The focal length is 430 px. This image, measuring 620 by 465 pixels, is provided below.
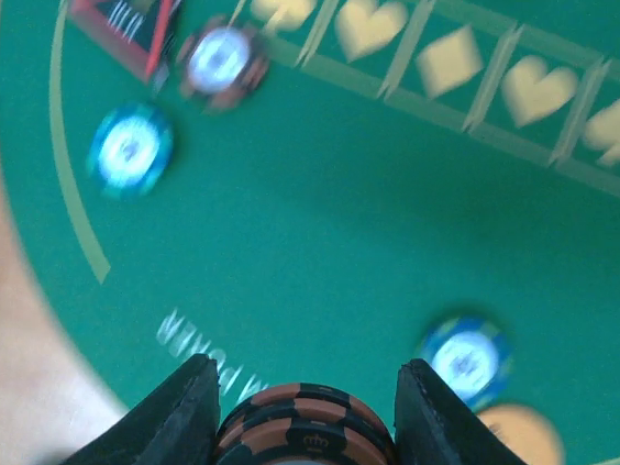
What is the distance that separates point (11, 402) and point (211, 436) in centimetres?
19.4

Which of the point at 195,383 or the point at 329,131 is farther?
the point at 329,131

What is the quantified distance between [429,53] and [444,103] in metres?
0.027

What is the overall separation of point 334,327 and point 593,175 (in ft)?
0.481

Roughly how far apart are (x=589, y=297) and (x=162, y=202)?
0.709 feet

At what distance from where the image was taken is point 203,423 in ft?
0.271

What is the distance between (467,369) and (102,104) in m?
0.224

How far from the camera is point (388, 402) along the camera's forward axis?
20.9 cm

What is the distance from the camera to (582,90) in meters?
0.212

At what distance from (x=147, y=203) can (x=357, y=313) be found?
120 millimetres

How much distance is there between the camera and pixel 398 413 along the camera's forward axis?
93 mm

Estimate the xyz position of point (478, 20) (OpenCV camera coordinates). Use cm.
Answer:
(8.5, -10.7, 21.6)

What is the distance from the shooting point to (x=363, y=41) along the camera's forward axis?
0.718 ft

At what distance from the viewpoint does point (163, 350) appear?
21.6 cm

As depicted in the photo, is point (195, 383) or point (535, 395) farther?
point (535, 395)

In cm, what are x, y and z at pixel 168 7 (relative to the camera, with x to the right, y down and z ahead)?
(-7.1, -11.4, 21.4)

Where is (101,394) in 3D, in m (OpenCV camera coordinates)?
(-0.107, 0.083, 0.218)

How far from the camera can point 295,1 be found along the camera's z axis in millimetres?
222

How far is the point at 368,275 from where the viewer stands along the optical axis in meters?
0.213

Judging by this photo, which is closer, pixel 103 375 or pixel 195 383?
pixel 195 383

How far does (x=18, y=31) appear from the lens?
0.751 ft
